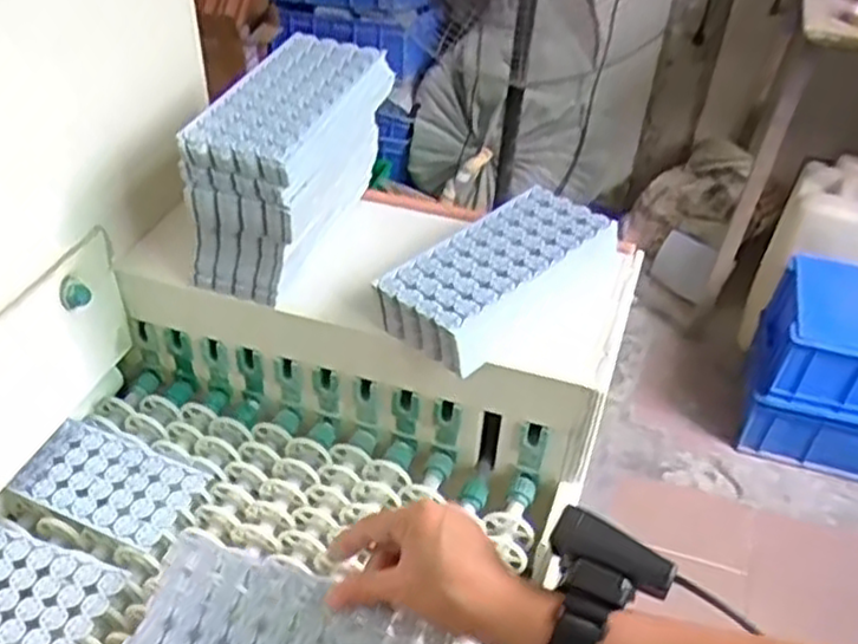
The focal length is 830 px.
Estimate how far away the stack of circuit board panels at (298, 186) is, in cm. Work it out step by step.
Opposite edges: (382, 53), (194, 285)
Actual span ≈ 24.8 cm
Span in the image = √((382 − 194)² + (285 − 53)²) = 299 px
Depth = focal length × actual span ÷ span in the image = 830 × 24.8 ÷ 299 = 68.8 cm
